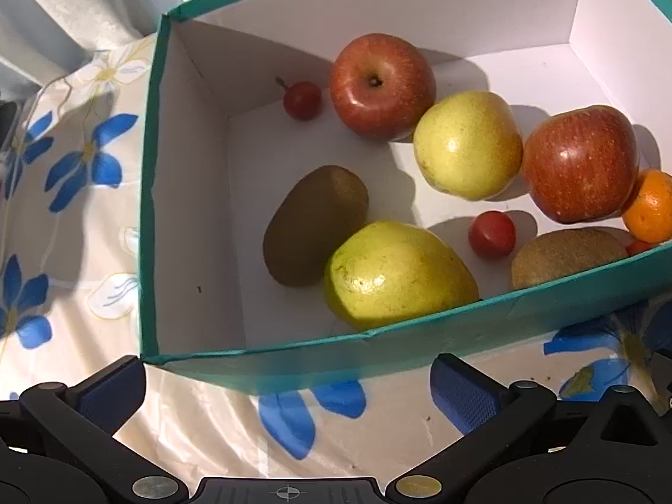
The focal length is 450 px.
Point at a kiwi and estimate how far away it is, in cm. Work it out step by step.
Position in the image: (326, 207)
Endpoints: (272, 277), (353, 173)
Apparent span = √((353 − 272)² + (277 − 173)²) = 132 px
Physical span ≈ 7.0 cm
Depth = focal length × physical span / apparent span = 450 × 7.0 / 132 = 23.9 cm
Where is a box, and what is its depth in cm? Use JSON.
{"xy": [548, 18], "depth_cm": 25.0}
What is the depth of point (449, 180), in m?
0.218
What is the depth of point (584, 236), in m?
0.187
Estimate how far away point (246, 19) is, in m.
0.247
